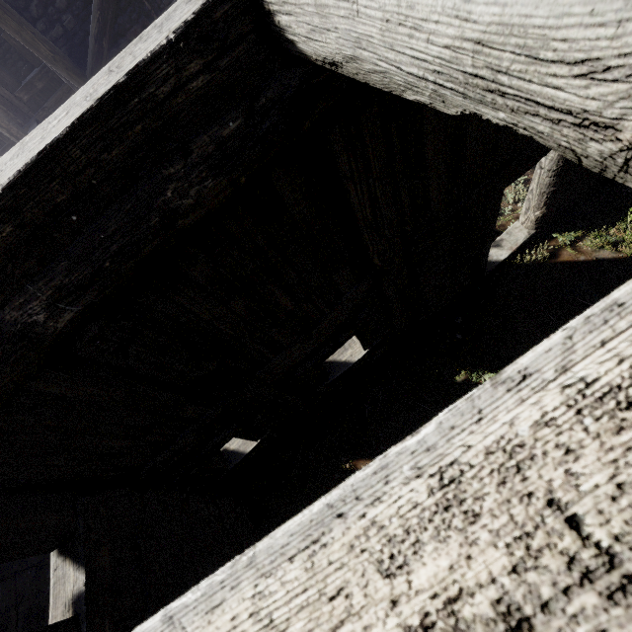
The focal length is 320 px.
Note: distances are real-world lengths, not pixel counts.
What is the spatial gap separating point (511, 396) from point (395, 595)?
10.4 inches

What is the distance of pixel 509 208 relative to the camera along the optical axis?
6574 millimetres

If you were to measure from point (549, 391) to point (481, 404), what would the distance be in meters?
0.07

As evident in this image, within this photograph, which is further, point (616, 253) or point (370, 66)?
point (616, 253)

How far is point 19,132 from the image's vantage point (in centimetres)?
846

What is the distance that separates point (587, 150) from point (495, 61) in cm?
29

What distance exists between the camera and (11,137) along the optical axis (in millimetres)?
8469

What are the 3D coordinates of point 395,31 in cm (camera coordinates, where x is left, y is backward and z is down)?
(-23, -91, -82)

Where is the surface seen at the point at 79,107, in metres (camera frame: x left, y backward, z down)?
(1.11, -1.48, -0.98)

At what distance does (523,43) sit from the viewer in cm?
67

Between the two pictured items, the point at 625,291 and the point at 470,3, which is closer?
the point at 625,291

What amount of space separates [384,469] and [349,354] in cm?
517

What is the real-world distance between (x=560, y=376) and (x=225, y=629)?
1.72 feet

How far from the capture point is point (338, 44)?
1167 millimetres

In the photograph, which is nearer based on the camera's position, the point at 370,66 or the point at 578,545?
the point at 578,545

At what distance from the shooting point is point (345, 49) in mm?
1153

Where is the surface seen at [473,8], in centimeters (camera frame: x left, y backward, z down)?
(-36, -72, -70)

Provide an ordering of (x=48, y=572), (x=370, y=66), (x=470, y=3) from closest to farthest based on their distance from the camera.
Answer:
(x=470, y=3) < (x=370, y=66) < (x=48, y=572)

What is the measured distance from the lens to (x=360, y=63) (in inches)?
45.4

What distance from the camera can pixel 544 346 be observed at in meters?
0.39

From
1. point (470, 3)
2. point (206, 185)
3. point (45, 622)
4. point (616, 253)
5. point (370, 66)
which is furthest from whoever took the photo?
point (616, 253)

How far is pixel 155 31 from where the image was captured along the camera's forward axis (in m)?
1.50

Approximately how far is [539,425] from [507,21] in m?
0.83
